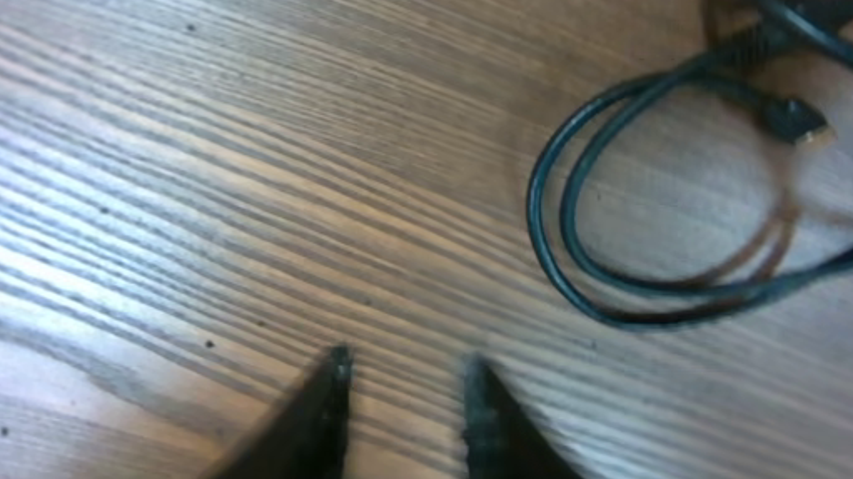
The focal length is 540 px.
Need the small plug's length. Measure in m.
About 0.026 metres, I think.
Width of the small plug please. Measure in m.
Close to 0.018 metres.
